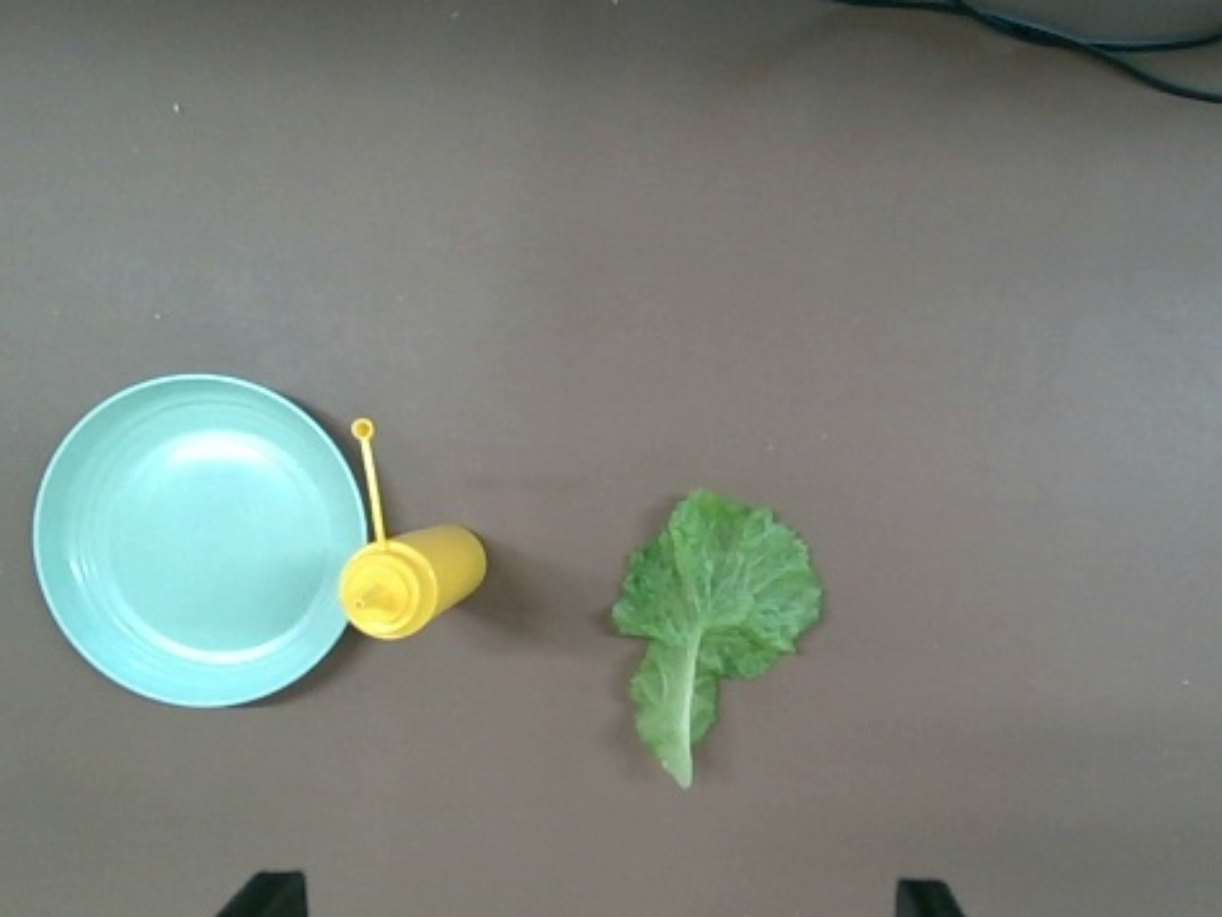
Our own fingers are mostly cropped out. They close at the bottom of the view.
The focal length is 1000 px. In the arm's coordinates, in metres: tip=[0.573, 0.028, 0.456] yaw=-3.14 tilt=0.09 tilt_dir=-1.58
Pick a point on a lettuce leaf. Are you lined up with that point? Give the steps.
Lettuce leaf: at (719, 595)
Going straight down, the gripper lands at: (653, 615)
Gap right in the picture ~ 0.039 m
Gap up in the picture ~ 0.012 m
Picture right, in the arm's axes = (cos(yaw), sin(yaw)) = (cos(-3.14), sin(-3.14)) = (-1.000, -0.002)
Picture up, in the arm's axes = (-sin(yaw), cos(yaw)) = (0.002, -1.000)
Move = gap right * picture right + gap up * picture up = 0.039 * (-1.000, -0.002) + 0.012 * (0.002, -1.000) = (-0.039, -0.012) m
New position = tip + move = (0.573, 0.028) + (-0.039, -0.012) = (0.534, 0.016) m
Distance to move = sqrt((-0.039)**2 + (-0.012)**2) = 0.041 m
Lined up (within 0.02 m)? 0.041 >= 0.02, so no
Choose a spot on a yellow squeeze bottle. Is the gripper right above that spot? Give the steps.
Yellow squeeze bottle: at (399, 582)
Going straight down, the gripper lands at: (653, 615)
Gap right in the picture ~ -0.116 m
Gap up in the picture ~ 0.031 m
Picture right, in the arm's axes = (cos(yaw), sin(yaw)) = (cos(-3.14), sin(-3.14)) = (-1.000, -0.002)
Picture up, in the arm's axes = (-sin(yaw), cos(yaw)) = (0.002, -1.000)
Move = gap right * picture right + gap up * picture up = -0.116 * (-1.000, -0.002) + 0.031 * (0.002, -1.000) = (0.116, -0.031) m
New position = tip + move = (0.573, 0.028) + (0.116, -0.031) = (0.689, -0.003) m
Distance to move = sqrt(0.116**2 + (-0.031)**2) = 0.120 m
Lined up (within 0.02 m)? 0.120 >= 0.02, so no
